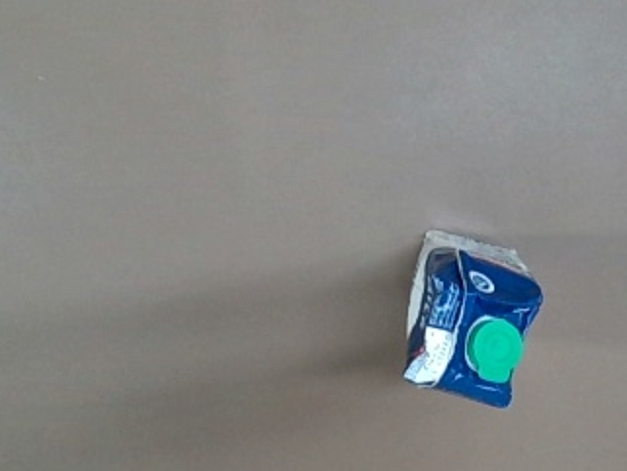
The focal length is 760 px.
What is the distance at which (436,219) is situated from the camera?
24.29 inches

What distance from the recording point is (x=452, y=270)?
0.45m

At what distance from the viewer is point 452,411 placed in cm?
63.0

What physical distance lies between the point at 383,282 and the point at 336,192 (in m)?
0.08

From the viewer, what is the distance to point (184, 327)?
2.142 feet

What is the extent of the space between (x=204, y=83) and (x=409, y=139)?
173mm

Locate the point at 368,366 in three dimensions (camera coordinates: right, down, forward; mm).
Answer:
(47, 110, 636)

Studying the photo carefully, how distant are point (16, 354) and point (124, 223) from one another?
14.9 cm

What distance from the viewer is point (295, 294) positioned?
63.8cm

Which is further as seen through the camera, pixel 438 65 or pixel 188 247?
pixel 188 247

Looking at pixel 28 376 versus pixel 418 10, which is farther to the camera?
pixel 28 376

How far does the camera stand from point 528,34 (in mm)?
593

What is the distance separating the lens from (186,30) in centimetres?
62.9

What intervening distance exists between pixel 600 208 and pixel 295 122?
25.9cm

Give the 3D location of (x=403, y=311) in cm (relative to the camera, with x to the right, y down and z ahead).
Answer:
(7.6, 6.4, 62.7)

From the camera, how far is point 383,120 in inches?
24.21

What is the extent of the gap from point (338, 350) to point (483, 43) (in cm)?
27.9

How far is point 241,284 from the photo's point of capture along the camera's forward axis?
0.64 meters

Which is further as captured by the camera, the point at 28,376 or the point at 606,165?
the point at 28,376

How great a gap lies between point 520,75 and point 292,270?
246 millimetres

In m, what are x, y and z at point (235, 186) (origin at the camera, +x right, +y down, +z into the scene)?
(-0.063, -0.040, 0.636)
